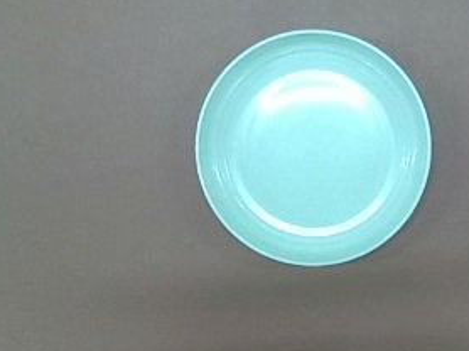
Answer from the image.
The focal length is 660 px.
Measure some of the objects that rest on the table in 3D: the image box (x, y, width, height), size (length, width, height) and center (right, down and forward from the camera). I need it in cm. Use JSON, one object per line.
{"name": "mint green plate", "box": [196, 30, 236, 237], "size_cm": [19.2, 19.1, 1.9], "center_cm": [6.7, -2.2, 55.9]}

